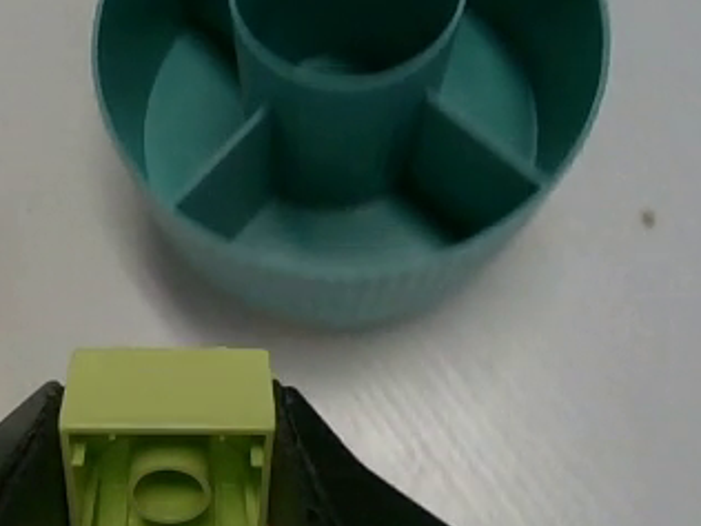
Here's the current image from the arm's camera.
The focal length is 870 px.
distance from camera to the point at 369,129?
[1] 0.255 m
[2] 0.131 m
[1]

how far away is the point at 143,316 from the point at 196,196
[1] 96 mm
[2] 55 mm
[1]

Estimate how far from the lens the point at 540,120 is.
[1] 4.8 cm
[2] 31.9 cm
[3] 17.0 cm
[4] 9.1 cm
[2]

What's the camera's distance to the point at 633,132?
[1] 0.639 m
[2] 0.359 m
[2]

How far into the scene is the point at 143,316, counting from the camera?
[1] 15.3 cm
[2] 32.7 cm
[2]

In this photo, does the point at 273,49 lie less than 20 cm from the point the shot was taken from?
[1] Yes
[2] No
[2]

